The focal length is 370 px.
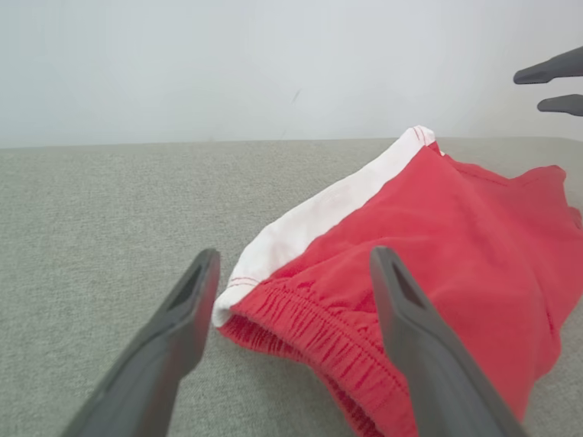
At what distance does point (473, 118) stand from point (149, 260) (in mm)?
650

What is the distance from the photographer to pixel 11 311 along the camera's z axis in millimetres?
168

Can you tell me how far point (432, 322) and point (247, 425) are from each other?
10.5cm

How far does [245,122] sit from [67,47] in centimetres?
22.5

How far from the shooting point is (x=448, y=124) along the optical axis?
26.00 inches

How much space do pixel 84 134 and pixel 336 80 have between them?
34.7 cm

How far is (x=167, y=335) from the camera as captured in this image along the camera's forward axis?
2.92 inches

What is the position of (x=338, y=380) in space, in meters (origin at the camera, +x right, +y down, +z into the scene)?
(0.018, 0.060, 0.131)

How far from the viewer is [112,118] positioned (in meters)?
0.469

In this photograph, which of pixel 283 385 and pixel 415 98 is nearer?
pixel 283 385

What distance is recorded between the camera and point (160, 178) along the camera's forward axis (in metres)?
0.289

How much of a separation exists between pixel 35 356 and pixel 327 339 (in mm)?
127

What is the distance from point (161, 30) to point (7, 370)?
40.8 cm

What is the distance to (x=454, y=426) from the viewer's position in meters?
0.059

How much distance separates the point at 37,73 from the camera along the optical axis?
41.6 cm

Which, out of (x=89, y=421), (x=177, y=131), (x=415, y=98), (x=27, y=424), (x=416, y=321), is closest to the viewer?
(x=89, y=421)

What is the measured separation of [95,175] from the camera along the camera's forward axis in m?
0.279

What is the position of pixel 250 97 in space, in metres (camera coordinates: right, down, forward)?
(-0.055, -0.165, 0.516)

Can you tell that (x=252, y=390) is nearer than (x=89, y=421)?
No

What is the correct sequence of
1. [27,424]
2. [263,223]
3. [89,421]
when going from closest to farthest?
[89,421] < [27,424] < [263,223]

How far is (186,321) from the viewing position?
0.079 metres

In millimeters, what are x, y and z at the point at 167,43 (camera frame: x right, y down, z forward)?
(-145, -207, 448)

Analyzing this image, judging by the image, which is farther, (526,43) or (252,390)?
(526,43)
